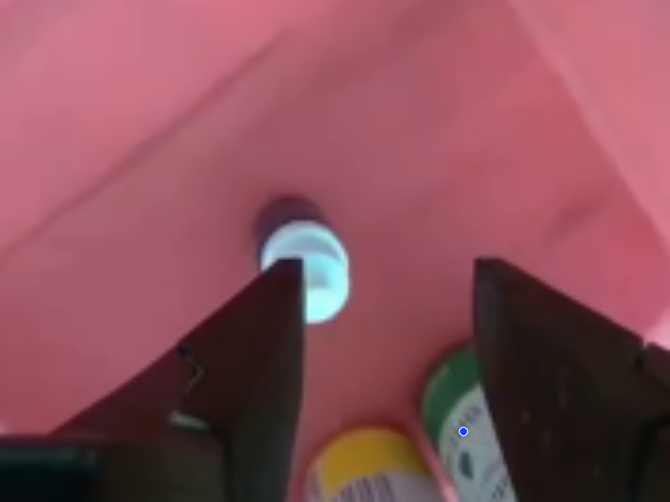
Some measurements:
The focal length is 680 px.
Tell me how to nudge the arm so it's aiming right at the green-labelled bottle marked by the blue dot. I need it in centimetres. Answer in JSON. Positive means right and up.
{"right_cm": 1.8, "up_cm": -5.1}
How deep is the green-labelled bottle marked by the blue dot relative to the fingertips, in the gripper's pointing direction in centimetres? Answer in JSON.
{"value_cm": 2.8}
